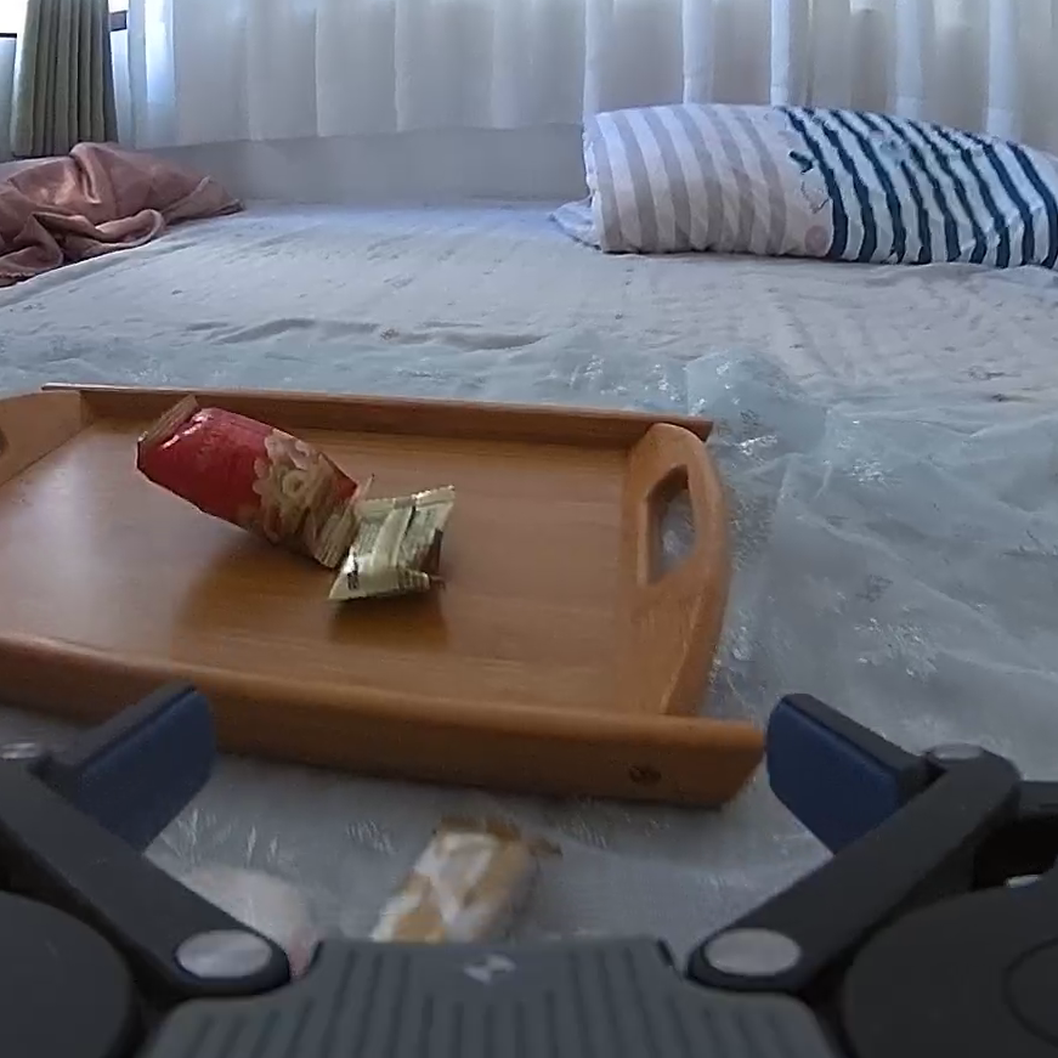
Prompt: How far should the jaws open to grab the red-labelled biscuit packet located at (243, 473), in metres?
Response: 0.040 m or so.

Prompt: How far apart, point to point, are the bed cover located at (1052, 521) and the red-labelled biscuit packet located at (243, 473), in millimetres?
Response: 341 mm

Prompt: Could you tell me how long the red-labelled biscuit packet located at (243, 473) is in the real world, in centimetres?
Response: I make the red-labelled biscuit packet located at (243, 473) about 8.7 cm.

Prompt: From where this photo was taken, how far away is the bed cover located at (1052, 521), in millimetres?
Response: Roughly 346 mm from the viewpoint.

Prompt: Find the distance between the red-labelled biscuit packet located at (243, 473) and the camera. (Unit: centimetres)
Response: Looks like 32.9 cm.

